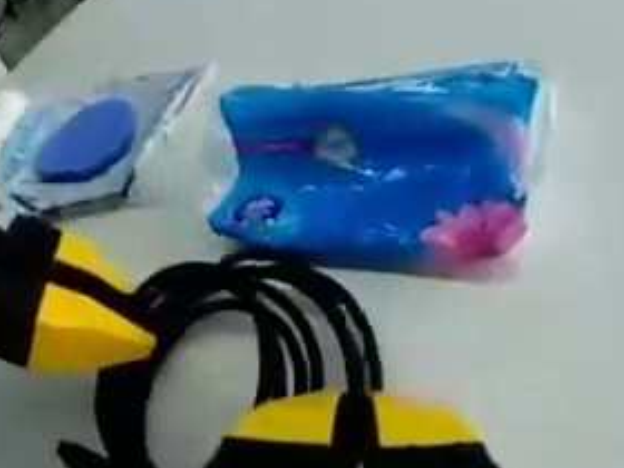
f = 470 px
- Give your best guess for how wide the tissue pack located at (382,174) is. Reply in plain English.
- Something like 77 mm.
